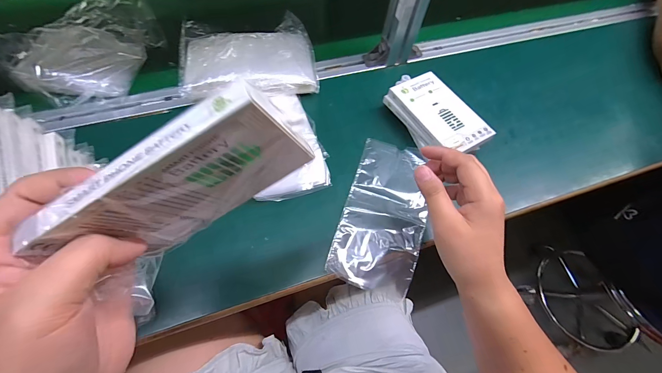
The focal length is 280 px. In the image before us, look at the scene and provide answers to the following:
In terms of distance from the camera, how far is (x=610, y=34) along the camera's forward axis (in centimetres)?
55.4

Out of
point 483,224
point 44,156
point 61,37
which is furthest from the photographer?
point 61,37

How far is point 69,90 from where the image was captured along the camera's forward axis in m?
0.393

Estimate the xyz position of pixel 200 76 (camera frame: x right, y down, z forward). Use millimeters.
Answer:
(-182, -153, 396)

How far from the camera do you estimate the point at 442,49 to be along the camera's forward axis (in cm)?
52.5

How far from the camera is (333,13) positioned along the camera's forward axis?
27.99 inches

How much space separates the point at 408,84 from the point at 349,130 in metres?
0.105

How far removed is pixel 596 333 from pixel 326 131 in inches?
48.60

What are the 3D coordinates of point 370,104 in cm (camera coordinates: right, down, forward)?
(6.0, -12.6, 43.7)

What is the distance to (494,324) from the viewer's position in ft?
0.817

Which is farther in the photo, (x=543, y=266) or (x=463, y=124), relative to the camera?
(x=543, y=266)

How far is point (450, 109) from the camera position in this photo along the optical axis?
38.9 centimetres

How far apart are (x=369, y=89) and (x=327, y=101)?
0.072 meters

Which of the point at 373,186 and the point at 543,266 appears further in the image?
the point at 543,266

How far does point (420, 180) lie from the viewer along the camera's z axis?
0.864 feet

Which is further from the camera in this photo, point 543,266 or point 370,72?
point 543,266

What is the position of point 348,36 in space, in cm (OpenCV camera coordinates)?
(4.7, -39.3, 74.5)

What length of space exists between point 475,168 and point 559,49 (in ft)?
1.559

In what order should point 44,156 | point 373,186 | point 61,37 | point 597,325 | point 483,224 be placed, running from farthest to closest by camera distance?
1. point 597,325
2. point 61,37
3. point 373,186
4. point 44,156
5. point 483,224

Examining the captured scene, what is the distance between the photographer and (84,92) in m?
0.399

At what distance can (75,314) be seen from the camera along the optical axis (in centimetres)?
12.5

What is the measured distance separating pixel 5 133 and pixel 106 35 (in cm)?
30.4

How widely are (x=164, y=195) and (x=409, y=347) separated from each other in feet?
1.309
